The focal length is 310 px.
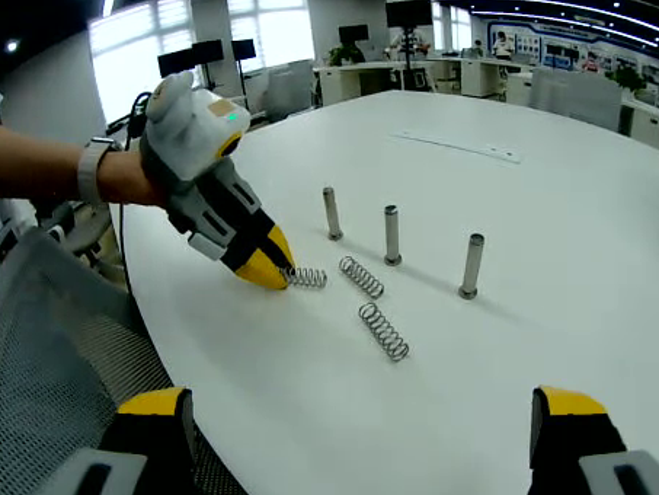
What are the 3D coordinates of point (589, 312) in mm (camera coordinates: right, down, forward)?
(228, 58, 195)

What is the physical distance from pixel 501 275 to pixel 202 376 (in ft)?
0.917

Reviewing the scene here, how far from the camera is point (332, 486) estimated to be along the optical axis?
142mm

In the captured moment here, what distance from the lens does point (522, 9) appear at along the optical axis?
4.407 metres

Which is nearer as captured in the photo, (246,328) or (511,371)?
(511,371)

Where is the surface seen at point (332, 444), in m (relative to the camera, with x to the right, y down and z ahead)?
(-0.001, 0.124, 0.165)

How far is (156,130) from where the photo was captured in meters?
0.187

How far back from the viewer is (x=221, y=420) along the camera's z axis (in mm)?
187

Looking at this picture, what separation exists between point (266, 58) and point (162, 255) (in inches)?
206.54

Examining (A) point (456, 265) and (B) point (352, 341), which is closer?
(B) point (352, 341)

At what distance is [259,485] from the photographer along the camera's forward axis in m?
0.146

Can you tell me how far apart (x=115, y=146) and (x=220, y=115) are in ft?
0.385

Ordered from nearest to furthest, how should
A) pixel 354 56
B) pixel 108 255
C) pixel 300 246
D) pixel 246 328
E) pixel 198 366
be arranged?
1. pixel 198 366
2. pixel 246 328
3. pixel 300 246
4. pixel 108 255
5. pixel 354 56

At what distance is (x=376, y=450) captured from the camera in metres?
0.157

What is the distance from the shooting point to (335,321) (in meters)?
0.250

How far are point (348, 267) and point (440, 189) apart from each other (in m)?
0.203

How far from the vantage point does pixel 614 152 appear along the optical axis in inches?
19.00

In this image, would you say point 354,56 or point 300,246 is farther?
point 354,56

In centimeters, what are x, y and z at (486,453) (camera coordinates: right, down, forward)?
(9.1, 12.6, 13.7)

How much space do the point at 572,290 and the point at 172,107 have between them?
1.194ft

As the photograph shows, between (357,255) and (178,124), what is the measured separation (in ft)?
0.695

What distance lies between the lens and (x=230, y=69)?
4.056 m

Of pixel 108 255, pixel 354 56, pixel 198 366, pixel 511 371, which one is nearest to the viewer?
pixel 511 371
